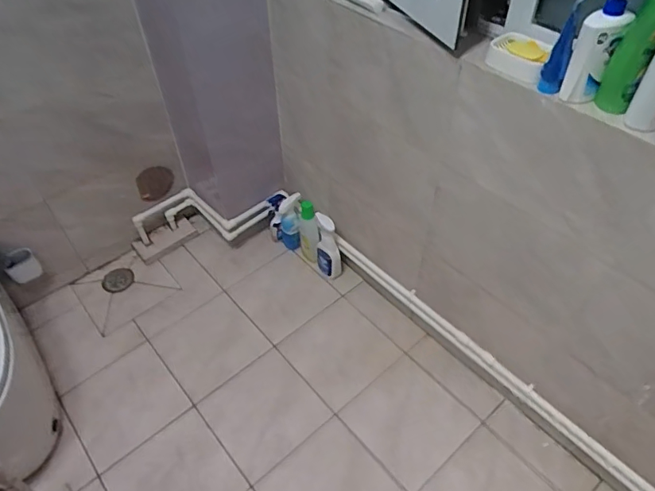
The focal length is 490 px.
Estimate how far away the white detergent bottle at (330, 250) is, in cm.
169.5
